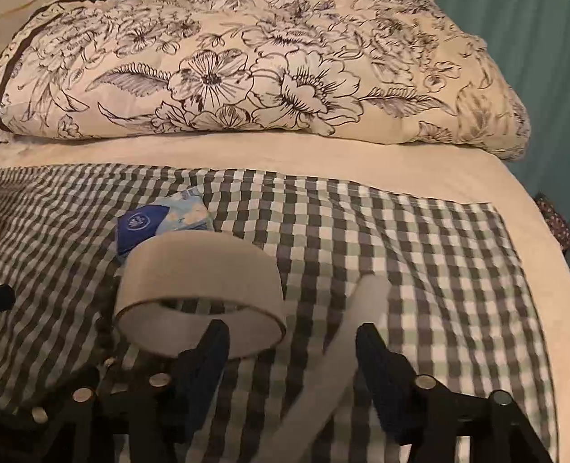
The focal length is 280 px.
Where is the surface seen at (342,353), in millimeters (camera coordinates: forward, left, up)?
(140, -32, -66)

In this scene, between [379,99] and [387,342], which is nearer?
[387,342]

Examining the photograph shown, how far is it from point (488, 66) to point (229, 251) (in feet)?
1.742

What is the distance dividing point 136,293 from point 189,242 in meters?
0.029

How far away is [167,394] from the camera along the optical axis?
0.063m

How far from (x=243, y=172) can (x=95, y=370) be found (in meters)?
0.197

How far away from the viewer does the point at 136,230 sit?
0.183 meters

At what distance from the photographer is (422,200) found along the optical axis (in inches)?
9.10

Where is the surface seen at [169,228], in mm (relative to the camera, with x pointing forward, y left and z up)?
(180, 79, 3)

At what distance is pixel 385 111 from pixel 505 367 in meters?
0.300

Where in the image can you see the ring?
(199, 299)

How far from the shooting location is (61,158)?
31.0 cm

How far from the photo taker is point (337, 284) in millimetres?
175

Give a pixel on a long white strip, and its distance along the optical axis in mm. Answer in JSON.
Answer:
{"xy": [316, 399], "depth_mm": 123}

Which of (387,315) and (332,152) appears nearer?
(387,315)

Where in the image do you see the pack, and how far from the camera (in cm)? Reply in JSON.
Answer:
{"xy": [158, 223], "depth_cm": 18.5}

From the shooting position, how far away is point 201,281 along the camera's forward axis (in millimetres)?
93

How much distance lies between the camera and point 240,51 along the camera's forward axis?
28.9cm

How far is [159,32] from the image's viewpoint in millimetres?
280

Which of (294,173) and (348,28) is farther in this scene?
(348,28)

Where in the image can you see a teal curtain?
(564, 65)
